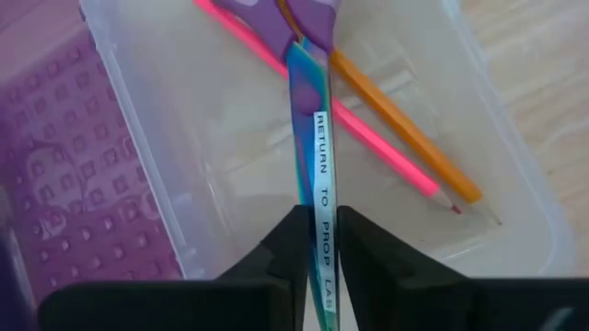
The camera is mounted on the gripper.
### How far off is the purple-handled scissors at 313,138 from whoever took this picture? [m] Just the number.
0.109

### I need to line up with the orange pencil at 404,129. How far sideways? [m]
0.039 to the right

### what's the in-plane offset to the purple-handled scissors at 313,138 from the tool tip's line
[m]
0.004 to the left, 0.028 up

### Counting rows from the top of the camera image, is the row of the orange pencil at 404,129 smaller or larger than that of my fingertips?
smaller

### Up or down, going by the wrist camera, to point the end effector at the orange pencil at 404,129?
up

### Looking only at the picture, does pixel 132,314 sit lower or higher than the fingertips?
lower

